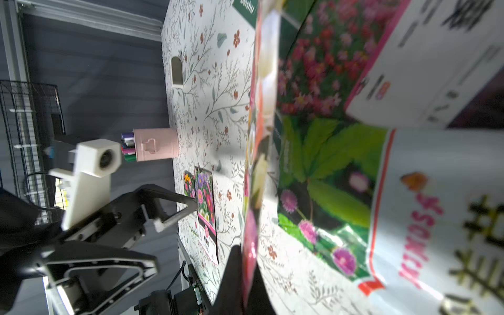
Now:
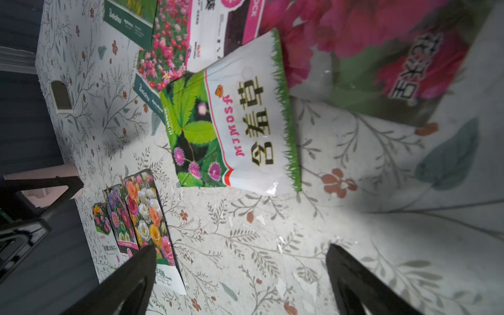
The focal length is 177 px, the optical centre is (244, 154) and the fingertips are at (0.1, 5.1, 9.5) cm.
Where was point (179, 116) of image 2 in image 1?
[310, 164]
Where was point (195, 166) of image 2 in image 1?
[311, 231]
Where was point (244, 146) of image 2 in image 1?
[428, 279]
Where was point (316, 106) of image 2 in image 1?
out of view
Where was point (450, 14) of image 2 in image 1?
out of view
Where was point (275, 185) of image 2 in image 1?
out of view
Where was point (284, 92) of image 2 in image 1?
out of view
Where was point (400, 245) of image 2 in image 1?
out of view
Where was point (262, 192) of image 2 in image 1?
out of view
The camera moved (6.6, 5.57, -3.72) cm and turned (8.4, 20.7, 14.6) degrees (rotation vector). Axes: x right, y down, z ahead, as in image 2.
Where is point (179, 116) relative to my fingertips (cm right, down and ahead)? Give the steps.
Match in image 1: (310, 164)
Lens distortion: small
Corrected for the turn = (310, 164) rotated by (-8.4, -20.7, -14.6) degrees = (248, 181)
Shift in x = 248 - 179 = 69 px
Pixels from centre = 248 - 244 = 4 px
Depth = (focal length × move right - pixels from centre × move ahead) / shift = (177 × 6.6 - 4 × (-3.72)) / 69 = (1168.2 - (-14.88)) / 69 = 1183.08 / 69 = 17.1 cm
Right of the camera ≈ -6.2 cm
Down from the camera ≈ -3.5 cm
Offset = (right, down, depth) - fingertips = (-6.2, -3.5, 17.1) - (0.1, 5.1, 9.5) = (-6.3, -8.6, 7.6) cm
Between the fingers? no
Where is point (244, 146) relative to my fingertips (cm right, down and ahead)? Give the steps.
Match in image 1: (428, 279)
Lens distortion: small
Corrected for the turn = (428, 279) rotated by (-8.4, -20.7, -14.6) degrees = (359, 245)
Shift in x = 359 - 244 = 115 px
Pixels from centre = 359 - 244 = 115 px
Depth = (focal length × move right - pixels from centre × move ahead) / shift = (177 × 6.6 - 115 × (-3.72)) / 115 = (1168.2 - (-427.8)) / 115 = 1596 / 115 = 13.9 cm
Right of the camera = (x - centre x) × depth / focal length = (244 - 244) × 13.9 / 177 = 0.0 cm
Down from the camera = (y - centre y) × depth / focal length = (146 - 154) × 13.9 / 177 = -0.6 cm
Offset = (right, down, depth) - fingertips = (0.0, -0.6, 13.9) - (0.1, 5.1, 9.5) = (-0.1, -5.7, 4.4) cm
Between the fingers? no
